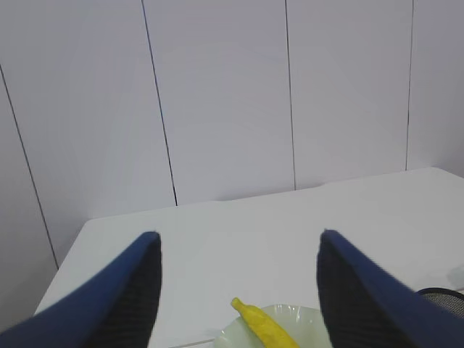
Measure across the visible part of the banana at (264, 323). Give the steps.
True size ≈ 3.2 cm
Edge pixels: (255, 333), (270, 318)
Size in the image = √((270 − 255)² + (333 − 318)²) = 21 px
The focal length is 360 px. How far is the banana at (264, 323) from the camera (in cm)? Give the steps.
Depth = focal length × true size / size in the image = 360 × 3.2 / 21 = 54.9 cm
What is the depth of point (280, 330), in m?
0.536
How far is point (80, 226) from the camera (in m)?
1.115
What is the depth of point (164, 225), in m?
1.017
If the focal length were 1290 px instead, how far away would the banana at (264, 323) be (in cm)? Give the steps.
Depth = focal length × true size / size in the image = 1290 × 3.2 / 21 = 196.6 cm
